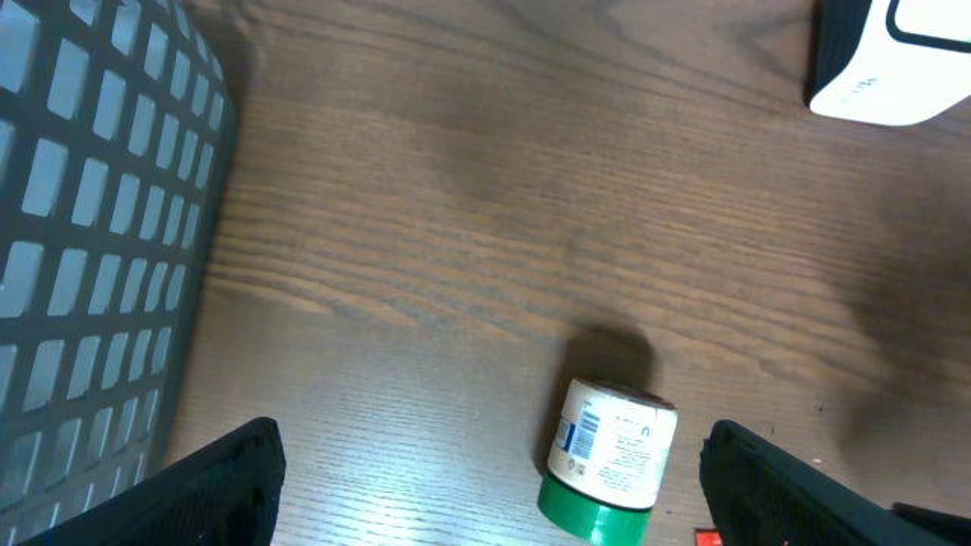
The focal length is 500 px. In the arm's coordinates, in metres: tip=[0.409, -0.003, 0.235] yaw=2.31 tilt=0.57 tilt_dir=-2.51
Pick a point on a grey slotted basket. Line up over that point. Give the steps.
Grey slotted basket: pixel (119, 116)
Going straight down, the gripper lands at: (462, 360)
Error right in the picture: about -0.147 m
Error up in the picture: about 0.109 m
Picture right, in the arm's axes = (cos(yaw), sin(yaw)) = (cos(2.31), sin(2.31)) = (-0.674, 0.739)
Picture up, in the arm's axes = (-sin(yaw), cos(yaw)) = (-0.739, -0.674)
Move = error right * picture right + error up * picture up = -0.147 * (-0.674, 0.739) + 0.109 * (-0.739, -0.674) = (0.019, -0.182) m
New position = tip + move = (0.409, -0.003) + (0.019, -0.182) = (0.428, -0.185) m
Length of the move = sqrt(0.019^2 + (-0.182)^2) = 0.183 m
Lined up already (within 0.02 m)? 0.183 >= 0.02, so no
